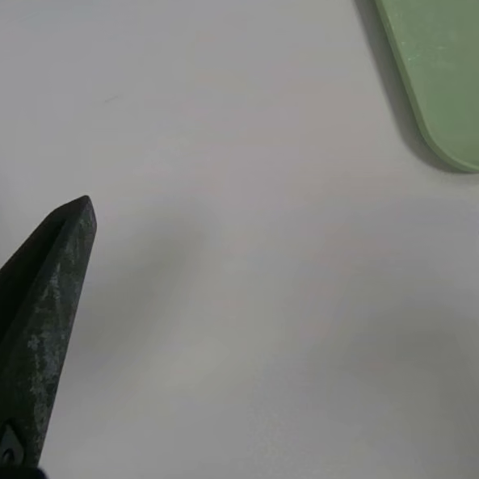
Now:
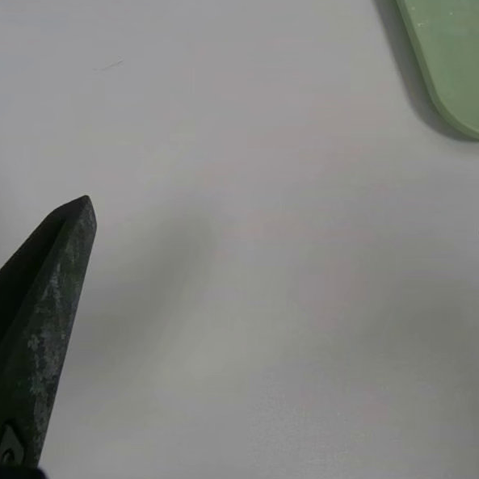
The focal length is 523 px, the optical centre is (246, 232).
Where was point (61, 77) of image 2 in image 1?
[61, 108]
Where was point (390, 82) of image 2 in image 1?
[380, 114]
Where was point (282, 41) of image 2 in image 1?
[275, 74]
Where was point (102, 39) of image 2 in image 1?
[101, 71]
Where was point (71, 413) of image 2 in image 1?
[67, 436]
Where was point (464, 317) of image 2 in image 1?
[450, 345]
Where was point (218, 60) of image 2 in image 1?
[213, 92]
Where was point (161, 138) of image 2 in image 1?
[156, 168]
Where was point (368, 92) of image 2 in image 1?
[359, 124]
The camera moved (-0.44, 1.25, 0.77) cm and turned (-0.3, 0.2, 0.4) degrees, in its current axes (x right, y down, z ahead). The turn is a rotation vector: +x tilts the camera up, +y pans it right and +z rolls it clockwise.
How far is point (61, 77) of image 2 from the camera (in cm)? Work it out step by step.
In image 1: (61, 108)
Lens distortion: small
Corrected for the turn = (61, 108) rotated by (0.3, -0.2, -0.4) degrees = (58, 106)
Disparity in y = 106 - 77 = 29 px
Pixels from centre = 106 - 232 = -126 px
Depth = (focal length × move down - pixels from centre × move ahead) / disparity = (523 × 1.25 - (-126) × 0.77) / 29 = (653.75 - (-97.02)) / 29 = 750.77 / 29 = 25.9 cm
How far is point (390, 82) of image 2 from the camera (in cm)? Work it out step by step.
In image 1: (380, 114)
Lens distortion: small
Corrected for the turn = (380, 114) rotated by (0.3, -0.2, -0.4) degrees = (377, 110)
Disparity in y = 110 - 82 = 28 px
Pixels from centre = 110 - 232 = -122 px
Depth = (focal length × move down - pixels from centre × move ahead) / disparity = (523 × 1.25 - (-122) × 0.77) / 28 = (653.75 - (-93.94)) / 28 = 747.69 / 28 = 26.7 cm
